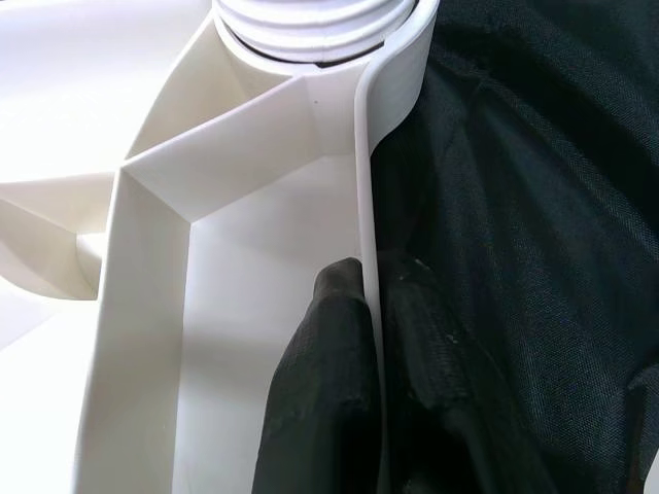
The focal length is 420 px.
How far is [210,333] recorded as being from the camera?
0.129 m

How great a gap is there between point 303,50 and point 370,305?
0.068 metres

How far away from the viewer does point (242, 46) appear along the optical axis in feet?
0.353

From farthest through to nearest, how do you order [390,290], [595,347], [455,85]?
[455,85] → [595,347] → [390,290]

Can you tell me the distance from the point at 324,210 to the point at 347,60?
4.2 cm

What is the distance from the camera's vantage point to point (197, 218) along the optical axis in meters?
0.139

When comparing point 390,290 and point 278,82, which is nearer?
point 390,290

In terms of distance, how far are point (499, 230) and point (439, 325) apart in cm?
5.5

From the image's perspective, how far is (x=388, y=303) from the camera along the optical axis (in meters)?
0.070

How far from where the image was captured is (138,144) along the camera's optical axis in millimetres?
123

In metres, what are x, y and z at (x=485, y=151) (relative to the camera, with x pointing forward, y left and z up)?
(0.115, -0.042, 0.026)

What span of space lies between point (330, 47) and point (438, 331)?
7.3 cm

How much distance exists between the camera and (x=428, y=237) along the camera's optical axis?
110mm

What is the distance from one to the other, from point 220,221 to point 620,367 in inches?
4.57

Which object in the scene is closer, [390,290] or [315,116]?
[390,290]

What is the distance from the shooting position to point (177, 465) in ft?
0.357

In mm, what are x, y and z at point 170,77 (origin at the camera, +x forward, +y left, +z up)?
(123, 48, 50)

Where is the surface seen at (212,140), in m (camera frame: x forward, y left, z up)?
(0.113, 0.033, 0.028)

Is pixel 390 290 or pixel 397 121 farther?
pixel 397 121

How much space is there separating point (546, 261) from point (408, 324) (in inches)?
2.19

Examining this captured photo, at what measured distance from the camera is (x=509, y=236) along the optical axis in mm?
106

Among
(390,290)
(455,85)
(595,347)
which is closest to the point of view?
(390,290)

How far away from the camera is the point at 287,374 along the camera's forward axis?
62 mm
